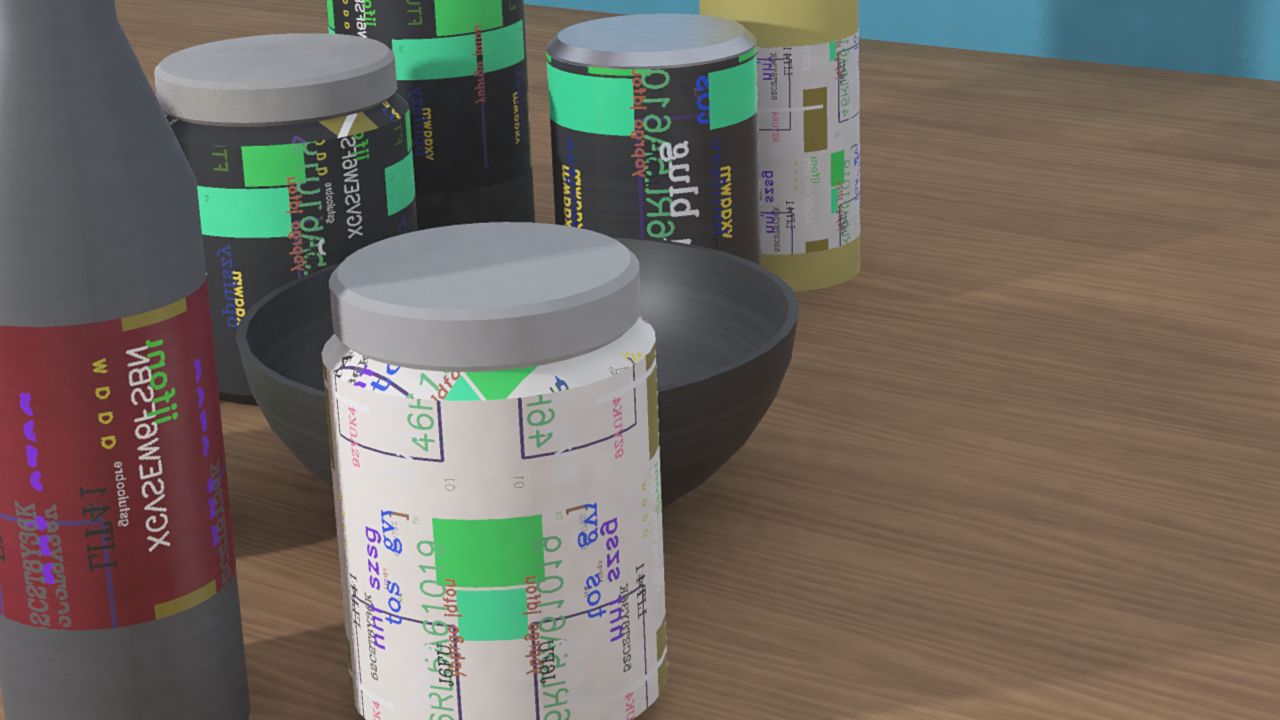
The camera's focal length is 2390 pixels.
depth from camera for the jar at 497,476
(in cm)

about 54.4 cm

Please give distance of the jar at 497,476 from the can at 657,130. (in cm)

about 29.3 cm

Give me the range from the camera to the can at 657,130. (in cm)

about 81.5 cm

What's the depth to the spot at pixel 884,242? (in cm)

about 97.0 cm

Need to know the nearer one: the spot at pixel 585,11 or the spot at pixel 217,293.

the spot at pixel 217,293

